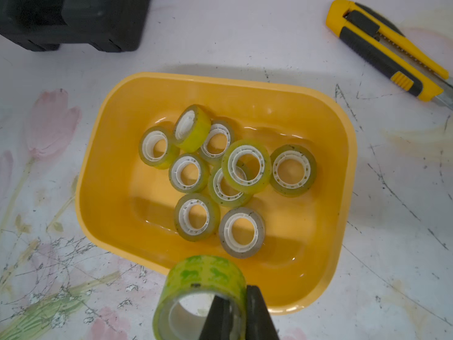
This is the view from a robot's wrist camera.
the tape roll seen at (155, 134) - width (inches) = 1.9
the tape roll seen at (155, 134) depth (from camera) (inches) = 10.0
